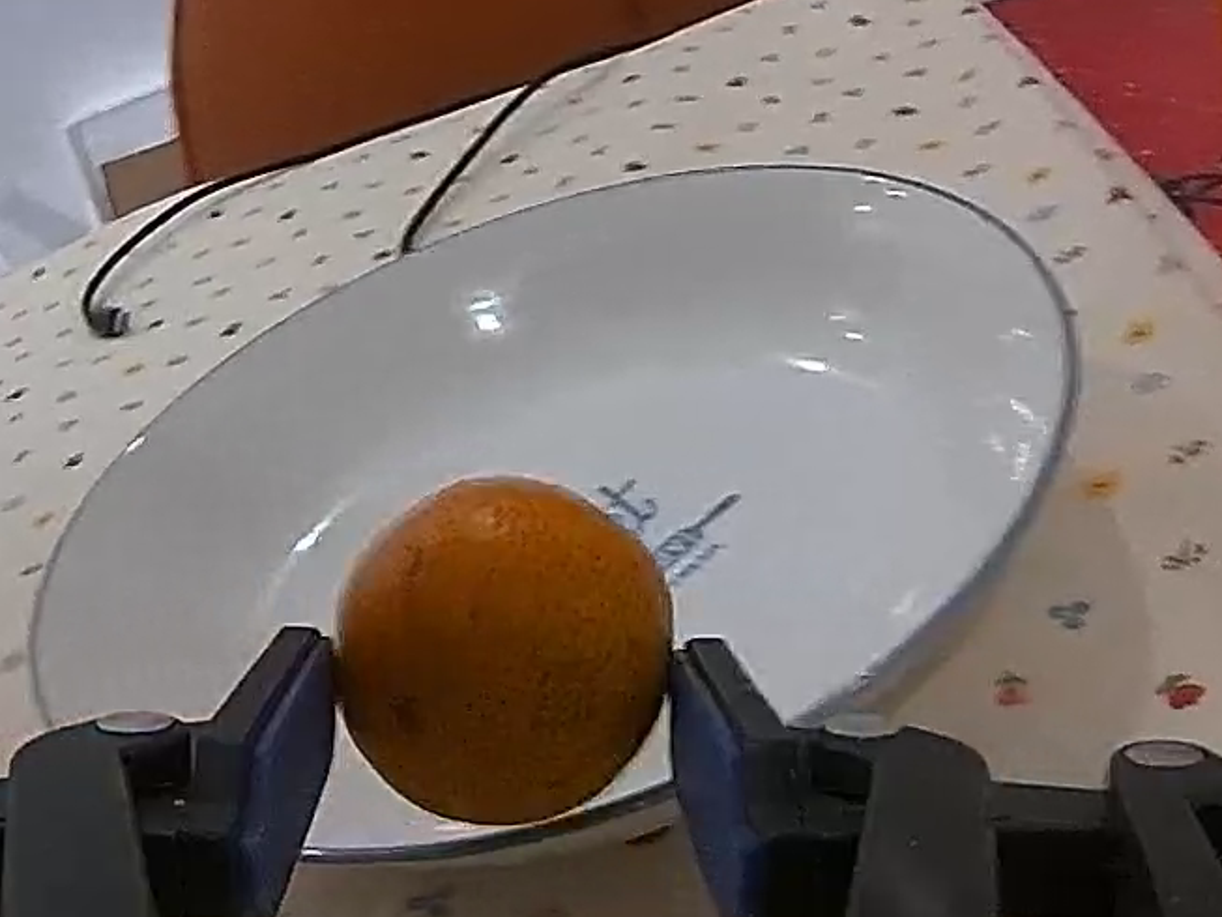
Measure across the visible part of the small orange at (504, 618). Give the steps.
Real span ≈ 3.5 cm
Edges: (504, 478), (504, 824)
Span in the image = 824 - 478 = 346 px
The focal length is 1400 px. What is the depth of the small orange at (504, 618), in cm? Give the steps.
Distance from the camera = focal length · real span / span in the image = 1400 · 3.5 / 346 = 14.2 cm
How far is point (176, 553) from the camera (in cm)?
29.2
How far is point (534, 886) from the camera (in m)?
0.212
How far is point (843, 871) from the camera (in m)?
0.091
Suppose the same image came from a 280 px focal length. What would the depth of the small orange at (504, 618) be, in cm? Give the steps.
Distance from the camera = focal length · real span / span in the image = 280 · 3.5 / 346 = 2.8 cm
